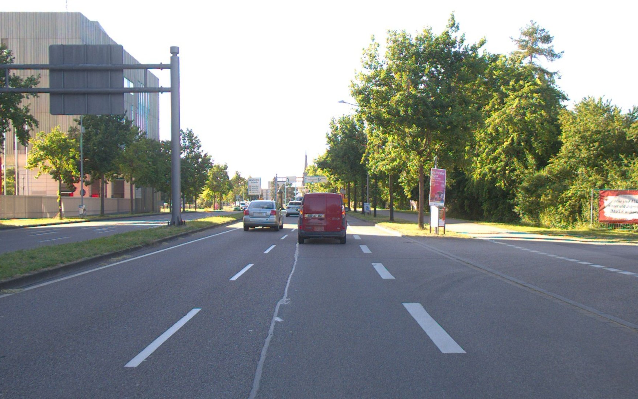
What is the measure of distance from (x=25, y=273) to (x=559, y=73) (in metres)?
43.2

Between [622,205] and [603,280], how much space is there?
18.1 metres

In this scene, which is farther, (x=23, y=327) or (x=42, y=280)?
(x=42, y=280)

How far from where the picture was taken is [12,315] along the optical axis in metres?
7.76

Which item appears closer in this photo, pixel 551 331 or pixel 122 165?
pixel 551 331

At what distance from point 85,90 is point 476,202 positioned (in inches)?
1253

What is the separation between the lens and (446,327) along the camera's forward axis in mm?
7236

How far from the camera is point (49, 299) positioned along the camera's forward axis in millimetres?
9161

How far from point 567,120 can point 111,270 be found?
30922 millimetres

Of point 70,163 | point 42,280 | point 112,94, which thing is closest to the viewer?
point 42,280

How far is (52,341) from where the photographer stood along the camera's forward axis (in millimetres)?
6443

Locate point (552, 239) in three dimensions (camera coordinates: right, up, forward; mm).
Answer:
(8975, -1465, 22463)

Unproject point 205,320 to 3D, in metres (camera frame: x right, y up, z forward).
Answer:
(-1.45, -1.47, 7.56)

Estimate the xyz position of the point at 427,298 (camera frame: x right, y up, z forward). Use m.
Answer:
(1.74, -1.51, 9.43)

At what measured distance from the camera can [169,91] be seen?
26522mm

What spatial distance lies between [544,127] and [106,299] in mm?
36061

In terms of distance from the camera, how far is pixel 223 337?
6618 mm

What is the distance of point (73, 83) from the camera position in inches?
1053

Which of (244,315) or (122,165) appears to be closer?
(244,315)

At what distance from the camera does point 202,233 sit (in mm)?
25755

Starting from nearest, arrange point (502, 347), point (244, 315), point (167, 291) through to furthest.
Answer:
point (502, 347), point (244, 315), point (167, 291)

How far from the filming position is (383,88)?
29.5m

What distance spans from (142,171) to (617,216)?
54.2 metres
